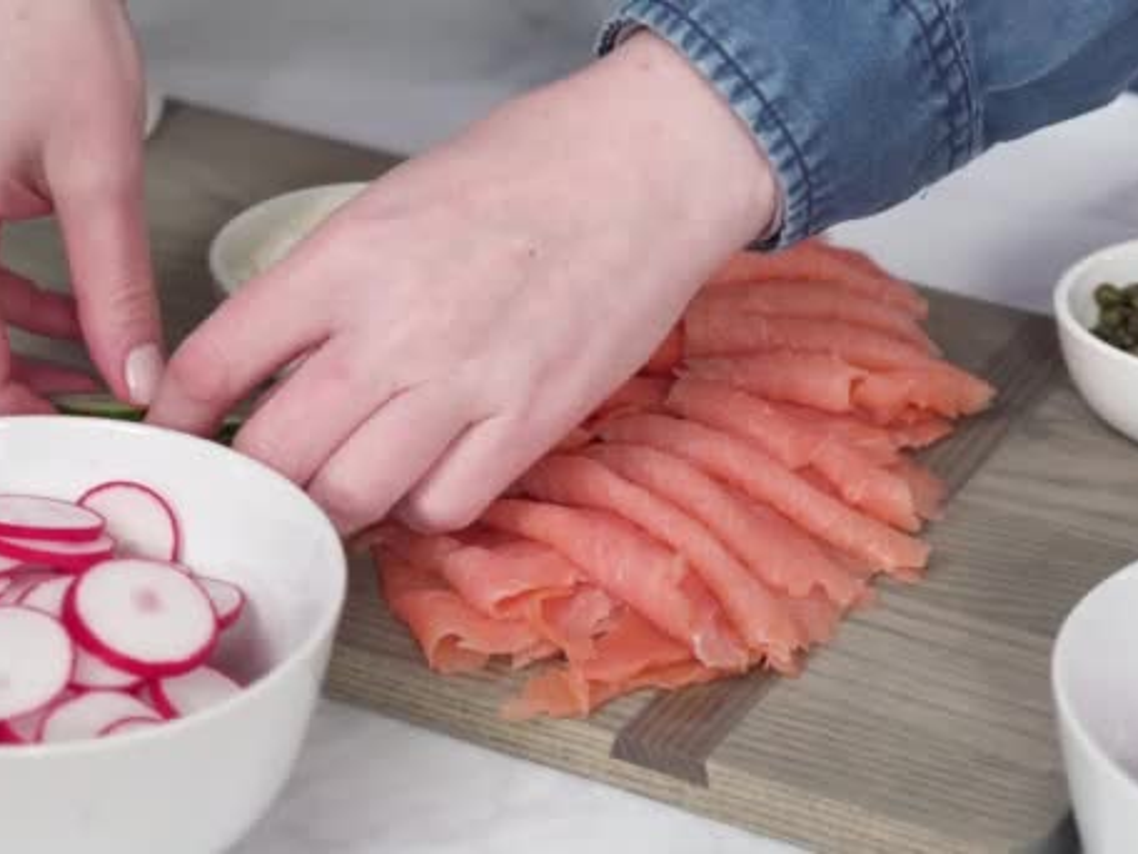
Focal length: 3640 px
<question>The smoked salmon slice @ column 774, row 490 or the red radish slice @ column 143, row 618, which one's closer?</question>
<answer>the red radish slice</answer>
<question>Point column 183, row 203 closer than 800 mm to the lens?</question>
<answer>no</answer>
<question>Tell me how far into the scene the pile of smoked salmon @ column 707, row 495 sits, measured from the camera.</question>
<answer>1077 mm</answer>
